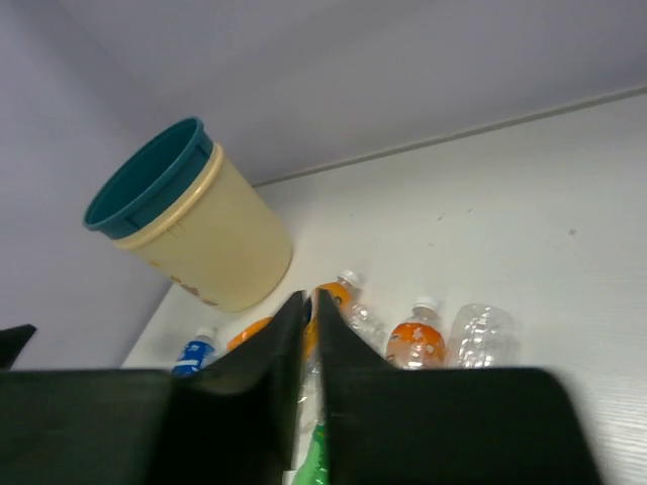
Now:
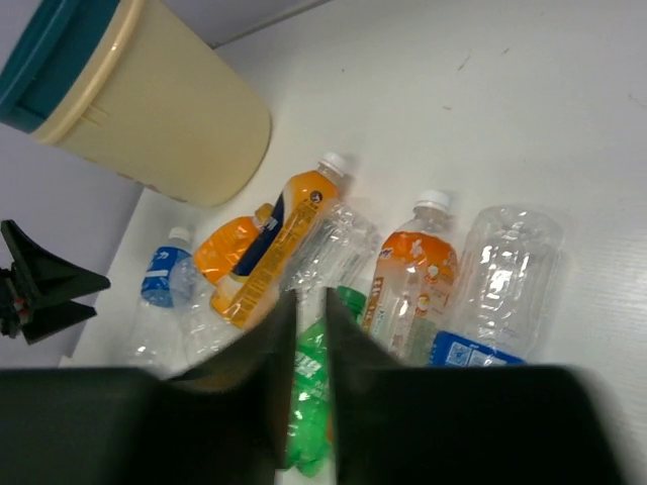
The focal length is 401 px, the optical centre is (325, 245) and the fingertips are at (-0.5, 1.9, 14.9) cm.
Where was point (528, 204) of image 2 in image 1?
[490, 304]
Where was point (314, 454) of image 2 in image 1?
out of view
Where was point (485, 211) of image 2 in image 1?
[463, 308]
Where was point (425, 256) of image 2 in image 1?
[423, 338]
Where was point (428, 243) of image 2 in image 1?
[425, 329]
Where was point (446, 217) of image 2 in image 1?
[435, 317]
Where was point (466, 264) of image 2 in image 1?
[452, 344]
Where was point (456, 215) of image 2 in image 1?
[442, 317]
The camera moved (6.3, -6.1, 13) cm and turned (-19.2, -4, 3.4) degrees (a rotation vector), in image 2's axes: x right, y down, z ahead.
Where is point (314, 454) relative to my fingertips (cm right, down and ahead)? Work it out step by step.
In image 1: out of view, so can't triangulate
Estimated depth ≈ 32.7 cm
Right of the camera ≈ -0.9 cm
Down from the camera ≈ 17.2 cm
Offset = (right, down, depth) − fingertips = (-0.9, 17.2, 32.7) − (-0.5, 1.9, 14.9) = (-0.4, 15.3, 17.8) cm
Is that point where the fingertips would close? no
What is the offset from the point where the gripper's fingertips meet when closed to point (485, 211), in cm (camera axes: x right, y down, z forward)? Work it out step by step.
In image 1: (463, 308)
Lens distortion: small
Corrected for the turn = (463, 308) rotated by (19.2, 4, -3.4) degrees = (496, 163)
Disparity in y = 163 − 211 = -48 px
Pixels from centre = 163 − 245 = -82 px
Depth = (focal length × move down − pixels from centre × move ahead) ÷ disparity = (401 × (-6.1) − (-82) × 13) ÷ (-48) = (-2446.1 − (-1066)) ÷ (-48) = -1380.1 ÷ (-48) = 28.8 cm
Right of the camera = (x − centre x) × depth ÷ focal length = (485 − 325) × 28.8 ÷ 401 = 11.5 cm
Down from the camera = (y − centre y) × depth ÷ focal length = (211 − 245) × 28.8 ÷ 401 = -2.4 cm
Offset = (right, down, depth) − fingertips = (11.5, -2.4, 28.8) − (-0.5, 1.9, 14.9) = (12.0, -4.3, 13.9) cm
Is that point where the fingertips would close? no
